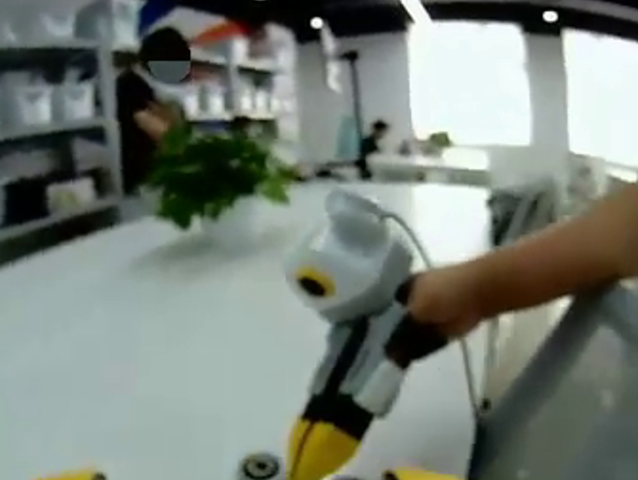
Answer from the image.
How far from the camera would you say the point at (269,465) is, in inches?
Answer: 11.5 in.
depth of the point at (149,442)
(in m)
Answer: 0.331 m.
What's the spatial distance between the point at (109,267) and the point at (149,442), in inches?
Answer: 25.2 in.
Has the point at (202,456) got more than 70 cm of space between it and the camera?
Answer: No.
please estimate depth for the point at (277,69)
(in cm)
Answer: 428.2 cm.
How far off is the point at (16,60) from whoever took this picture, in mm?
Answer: 1775 mm.
